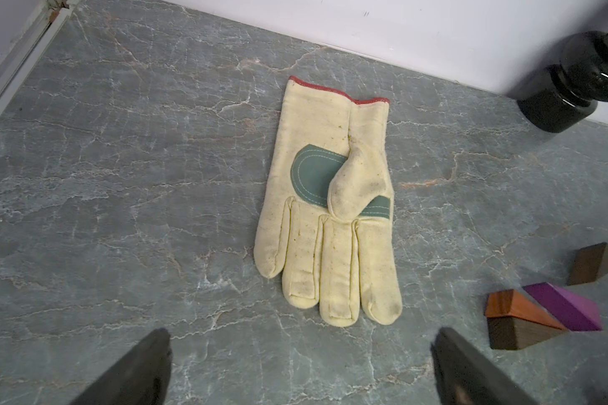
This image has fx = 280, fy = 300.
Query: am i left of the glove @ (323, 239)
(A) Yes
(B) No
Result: A
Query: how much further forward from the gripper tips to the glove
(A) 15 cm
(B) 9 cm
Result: A
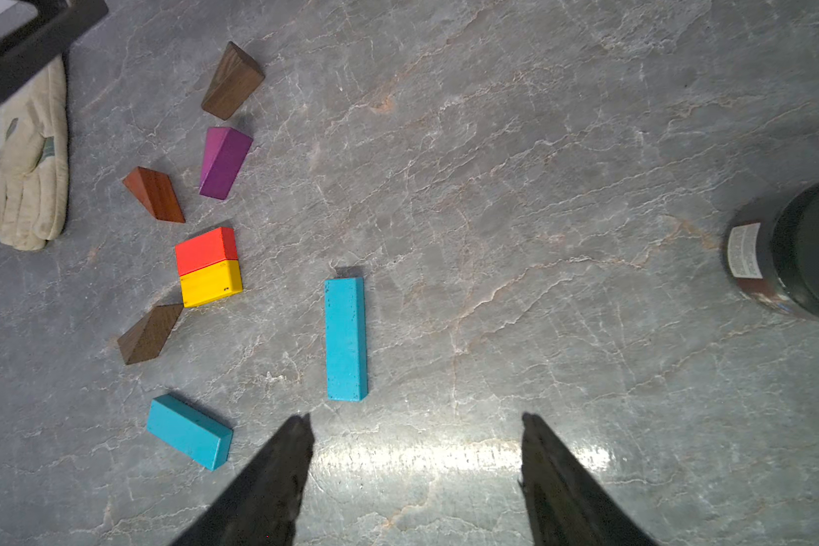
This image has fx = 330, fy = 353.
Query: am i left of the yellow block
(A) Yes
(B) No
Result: B
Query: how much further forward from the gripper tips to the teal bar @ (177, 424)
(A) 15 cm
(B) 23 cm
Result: A
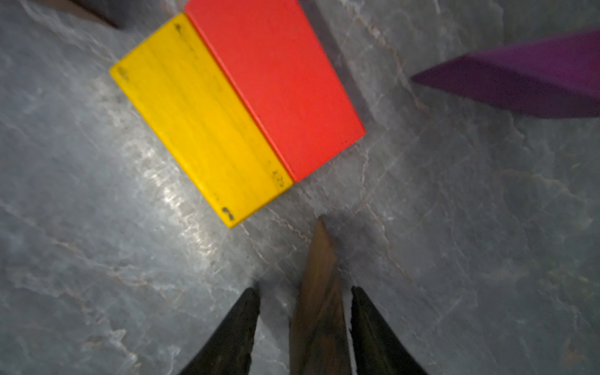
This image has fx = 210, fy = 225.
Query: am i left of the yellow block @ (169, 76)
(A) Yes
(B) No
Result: B
